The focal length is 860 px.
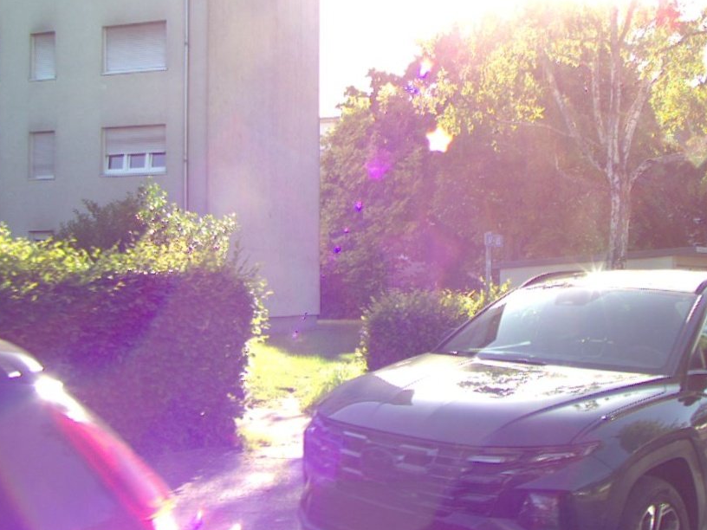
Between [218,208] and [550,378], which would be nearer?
[550,378]

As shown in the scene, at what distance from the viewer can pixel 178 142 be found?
22284mm

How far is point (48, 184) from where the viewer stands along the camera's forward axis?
911 inches

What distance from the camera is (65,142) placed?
23.0 m

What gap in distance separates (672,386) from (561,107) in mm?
24446

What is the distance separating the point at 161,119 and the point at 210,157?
5.46 ft

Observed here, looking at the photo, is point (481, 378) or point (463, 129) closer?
point (481, 378)

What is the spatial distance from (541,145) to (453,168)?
129 inches

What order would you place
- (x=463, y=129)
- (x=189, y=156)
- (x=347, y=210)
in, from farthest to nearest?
1. (x=347, y=210)
2. (x=463, y=129)
3. (x=189, y=156)

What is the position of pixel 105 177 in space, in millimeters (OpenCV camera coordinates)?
(-6638, -2246, 22724)

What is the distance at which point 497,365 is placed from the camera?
4.40m

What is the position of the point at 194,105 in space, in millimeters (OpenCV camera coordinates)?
(-4135, -3978, 22189)

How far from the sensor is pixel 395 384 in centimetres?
432

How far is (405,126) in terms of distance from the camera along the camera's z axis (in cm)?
4627

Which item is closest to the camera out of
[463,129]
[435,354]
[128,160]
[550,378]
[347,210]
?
[550,378]

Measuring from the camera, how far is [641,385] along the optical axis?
4054 mm

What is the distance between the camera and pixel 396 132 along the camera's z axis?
1757 inches

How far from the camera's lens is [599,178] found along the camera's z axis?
27594 millimetres

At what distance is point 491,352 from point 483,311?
0.66 metres

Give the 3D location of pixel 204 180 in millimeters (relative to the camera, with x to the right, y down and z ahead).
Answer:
(-3875, -2089, 22085)

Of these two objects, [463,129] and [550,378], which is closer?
[550,378]

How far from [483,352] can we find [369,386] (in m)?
0.78

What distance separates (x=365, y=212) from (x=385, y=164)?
2.89 m
